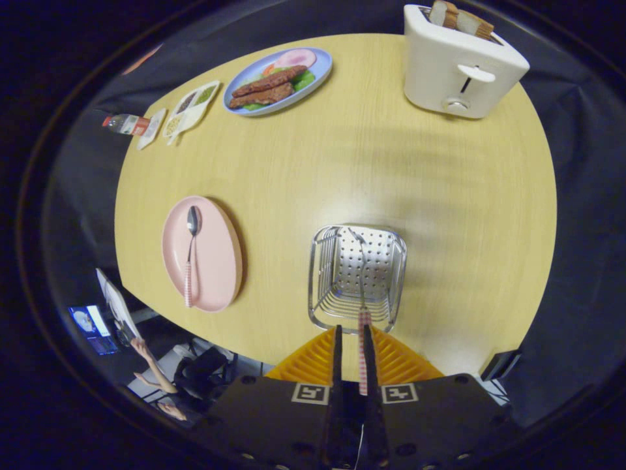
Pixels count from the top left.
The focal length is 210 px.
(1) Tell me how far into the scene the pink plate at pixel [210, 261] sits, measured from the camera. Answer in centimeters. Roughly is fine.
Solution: ~34 centimeters
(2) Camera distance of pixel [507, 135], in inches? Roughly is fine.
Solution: ~7 inches
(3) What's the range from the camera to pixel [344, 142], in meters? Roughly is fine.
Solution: ~0.26 meters
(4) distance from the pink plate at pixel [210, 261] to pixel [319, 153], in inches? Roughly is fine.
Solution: ~11 inches
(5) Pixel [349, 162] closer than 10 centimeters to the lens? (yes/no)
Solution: No
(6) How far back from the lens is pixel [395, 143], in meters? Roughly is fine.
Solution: ~0.24 meters
